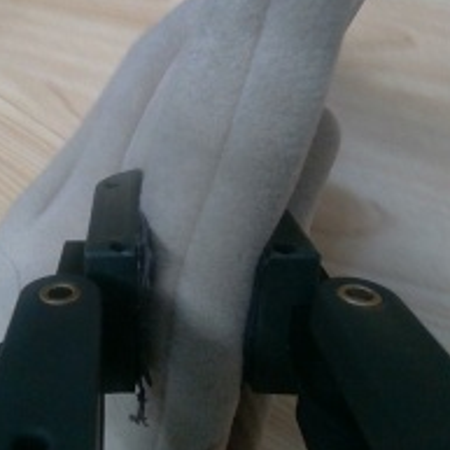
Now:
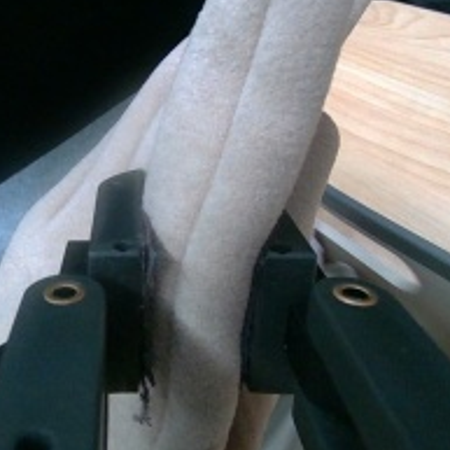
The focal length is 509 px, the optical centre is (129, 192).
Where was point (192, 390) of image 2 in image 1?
moved
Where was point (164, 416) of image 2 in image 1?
moved
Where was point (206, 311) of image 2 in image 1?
moved
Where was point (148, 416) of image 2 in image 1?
moved
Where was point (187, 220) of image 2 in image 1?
moved
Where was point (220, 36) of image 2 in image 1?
moved
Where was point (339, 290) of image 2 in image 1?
on the gripper
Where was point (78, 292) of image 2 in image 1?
on the gripper
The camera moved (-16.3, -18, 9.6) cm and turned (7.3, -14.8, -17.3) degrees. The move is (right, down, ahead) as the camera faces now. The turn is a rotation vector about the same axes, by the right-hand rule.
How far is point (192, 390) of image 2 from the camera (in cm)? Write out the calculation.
Same point in image 1: it moved, so can't triangulate
Depth ≈ 8.6 cm
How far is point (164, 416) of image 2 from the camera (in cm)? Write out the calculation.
Same point in image 1: it moved, so can't triangulate
Depth ≈ 8.8 cm
